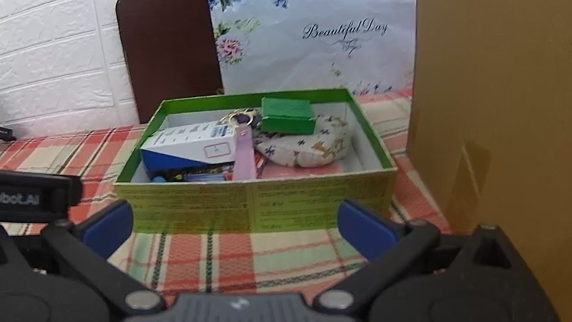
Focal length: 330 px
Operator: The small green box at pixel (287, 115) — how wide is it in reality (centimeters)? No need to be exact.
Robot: 6 cm
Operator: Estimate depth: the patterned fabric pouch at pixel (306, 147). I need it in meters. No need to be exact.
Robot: It's about 0.34 m away.
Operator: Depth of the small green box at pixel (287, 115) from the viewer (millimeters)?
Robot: Estimated at 351 mm.
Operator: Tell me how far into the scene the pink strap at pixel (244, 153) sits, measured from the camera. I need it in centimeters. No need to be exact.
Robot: It's about 35 cm away.
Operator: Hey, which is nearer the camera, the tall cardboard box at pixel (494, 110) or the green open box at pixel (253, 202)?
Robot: Looks like the tall cardboard box.
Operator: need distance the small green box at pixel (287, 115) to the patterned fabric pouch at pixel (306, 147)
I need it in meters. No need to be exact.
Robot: Close to 0.04 m.
